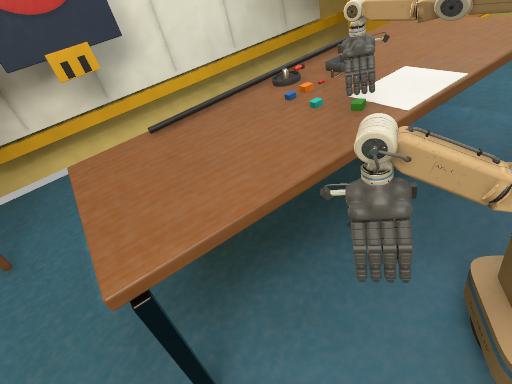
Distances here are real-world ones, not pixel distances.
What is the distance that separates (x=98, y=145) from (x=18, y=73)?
105.1 centimetres

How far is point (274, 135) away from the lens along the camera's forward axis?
137.0 centimetres

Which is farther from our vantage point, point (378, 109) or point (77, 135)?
point (77, 135)

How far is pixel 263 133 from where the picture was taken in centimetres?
140.9

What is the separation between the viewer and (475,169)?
51.5cm

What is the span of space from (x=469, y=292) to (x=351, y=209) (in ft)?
3.48

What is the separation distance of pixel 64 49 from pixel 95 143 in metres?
1.33

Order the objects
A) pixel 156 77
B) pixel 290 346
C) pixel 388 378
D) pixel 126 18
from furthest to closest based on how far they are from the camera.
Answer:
pixel 156 77 > pixel 126 18 > pixel 290 346 > pixel 388 378

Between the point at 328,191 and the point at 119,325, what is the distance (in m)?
1.57

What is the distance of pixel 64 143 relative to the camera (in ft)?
11.44

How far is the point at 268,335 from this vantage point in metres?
1.48

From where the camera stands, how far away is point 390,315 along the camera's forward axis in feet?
4.67

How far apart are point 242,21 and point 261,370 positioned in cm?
368.7

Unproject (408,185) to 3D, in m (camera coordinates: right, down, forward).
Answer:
(0.298, -0.013, 0.610)

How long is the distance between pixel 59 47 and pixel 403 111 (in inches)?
106.12

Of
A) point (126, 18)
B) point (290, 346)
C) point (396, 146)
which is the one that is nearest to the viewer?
point (396, 146)

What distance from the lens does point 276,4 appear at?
3.88 meters

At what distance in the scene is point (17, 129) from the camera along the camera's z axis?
297.9 cm

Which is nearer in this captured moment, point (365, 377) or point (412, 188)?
point (412, 188)

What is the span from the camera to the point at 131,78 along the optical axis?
10.940 ft

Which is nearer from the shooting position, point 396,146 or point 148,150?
point 396,146

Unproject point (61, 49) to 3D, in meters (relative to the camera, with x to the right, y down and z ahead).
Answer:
(-1.600, -1.172, 2.573)

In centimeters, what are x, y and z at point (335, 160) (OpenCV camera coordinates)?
(28.7, -11.4, 112.8)
